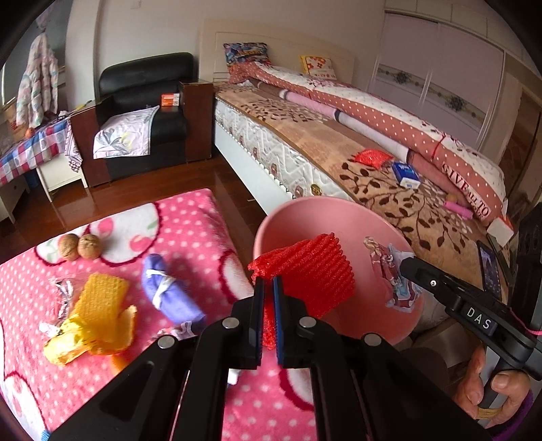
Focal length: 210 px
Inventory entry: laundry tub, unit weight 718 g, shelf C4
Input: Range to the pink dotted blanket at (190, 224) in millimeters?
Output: 263
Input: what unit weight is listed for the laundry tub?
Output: The listed unit weight is 718 g.
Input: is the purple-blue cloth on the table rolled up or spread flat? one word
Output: Rolled
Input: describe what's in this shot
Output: A black gripper holds a red cloth over a round pink tub in a bedroom, with a spotted table covered in small items and a patterned bed nearby.
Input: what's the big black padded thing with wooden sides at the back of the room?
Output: An armchair
